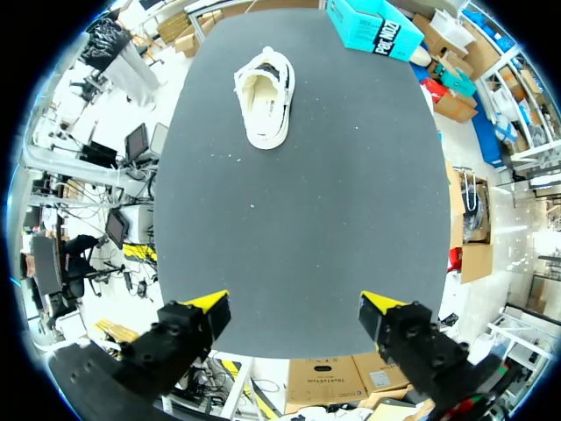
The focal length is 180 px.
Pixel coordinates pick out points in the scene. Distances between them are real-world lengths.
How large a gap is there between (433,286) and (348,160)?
349 mm

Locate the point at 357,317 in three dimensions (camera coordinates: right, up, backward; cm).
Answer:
(13.2, -19.1, -32.5)

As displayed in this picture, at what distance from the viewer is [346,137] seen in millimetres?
328

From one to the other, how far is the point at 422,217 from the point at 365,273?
17.9 cm

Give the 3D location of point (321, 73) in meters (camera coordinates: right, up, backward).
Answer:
(0.070, 0.366, -0.331)

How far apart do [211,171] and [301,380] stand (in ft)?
3.482

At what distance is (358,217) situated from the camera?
32.7 cm

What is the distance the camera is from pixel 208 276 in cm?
33.1

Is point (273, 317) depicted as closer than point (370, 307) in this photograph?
No

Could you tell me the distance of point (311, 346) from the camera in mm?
326

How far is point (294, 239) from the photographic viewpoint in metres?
0.329

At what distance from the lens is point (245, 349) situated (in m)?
0.328

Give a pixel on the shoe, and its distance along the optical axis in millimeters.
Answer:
(265, 96), 311 millimeters

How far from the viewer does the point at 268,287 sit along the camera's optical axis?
32.9cm

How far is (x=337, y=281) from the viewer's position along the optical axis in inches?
12.86

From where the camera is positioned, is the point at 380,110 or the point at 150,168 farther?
the point at 150,168

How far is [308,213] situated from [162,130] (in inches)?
46.51

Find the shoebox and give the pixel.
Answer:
(378,27)

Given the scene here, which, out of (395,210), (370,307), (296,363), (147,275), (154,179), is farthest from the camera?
(147,275)
